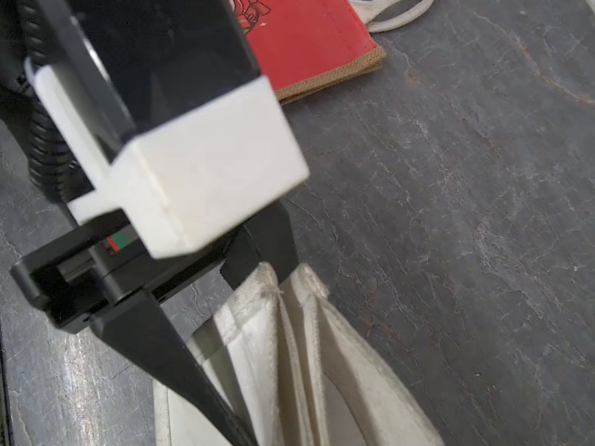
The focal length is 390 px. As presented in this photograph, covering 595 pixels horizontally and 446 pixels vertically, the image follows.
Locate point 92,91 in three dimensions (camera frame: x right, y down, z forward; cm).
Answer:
(-3.7, -2.2, 7.1)

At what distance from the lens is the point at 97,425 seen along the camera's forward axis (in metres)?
0.291

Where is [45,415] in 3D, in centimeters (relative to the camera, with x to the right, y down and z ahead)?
(-19.6, 14.0, 29.0)

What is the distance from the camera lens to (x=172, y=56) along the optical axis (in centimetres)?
7.3

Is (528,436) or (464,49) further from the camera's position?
(464,49)

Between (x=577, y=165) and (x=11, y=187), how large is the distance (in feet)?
1.853

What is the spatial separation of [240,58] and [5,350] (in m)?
0.342

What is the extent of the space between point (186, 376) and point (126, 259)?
4.4 centimetres

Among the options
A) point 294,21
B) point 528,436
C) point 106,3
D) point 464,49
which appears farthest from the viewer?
point 464,49

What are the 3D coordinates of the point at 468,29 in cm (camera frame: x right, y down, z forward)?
(20.0, -21.0, 48.9)

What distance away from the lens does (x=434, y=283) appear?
14.39 inches

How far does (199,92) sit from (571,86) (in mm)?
535

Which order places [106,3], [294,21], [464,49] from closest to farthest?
[106,3]
[294,21]
[464,49]

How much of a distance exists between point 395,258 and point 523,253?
0.420ft

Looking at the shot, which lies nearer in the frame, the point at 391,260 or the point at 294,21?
the point at 391,260

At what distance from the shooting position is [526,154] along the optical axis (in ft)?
1.416

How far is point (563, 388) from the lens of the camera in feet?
1.123

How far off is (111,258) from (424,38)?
0.453 meters

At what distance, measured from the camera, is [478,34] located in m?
0.489

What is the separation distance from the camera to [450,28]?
0.487 meters

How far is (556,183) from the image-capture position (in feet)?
1.383

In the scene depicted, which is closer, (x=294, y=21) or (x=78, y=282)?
(x=78, y=282)

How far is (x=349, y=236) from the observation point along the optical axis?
1.227 feet
